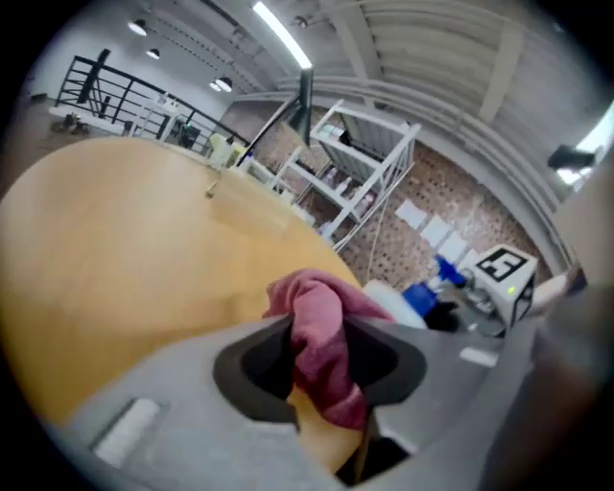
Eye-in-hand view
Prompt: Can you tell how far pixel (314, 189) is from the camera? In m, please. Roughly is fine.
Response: 2.0 m

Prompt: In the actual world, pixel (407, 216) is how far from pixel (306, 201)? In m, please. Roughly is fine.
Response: 1.3 m

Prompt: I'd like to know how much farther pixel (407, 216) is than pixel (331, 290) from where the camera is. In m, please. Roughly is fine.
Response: 1.3 m

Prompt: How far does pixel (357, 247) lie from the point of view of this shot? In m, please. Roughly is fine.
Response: 1.6 m

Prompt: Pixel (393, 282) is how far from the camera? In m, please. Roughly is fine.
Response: 1.4 m

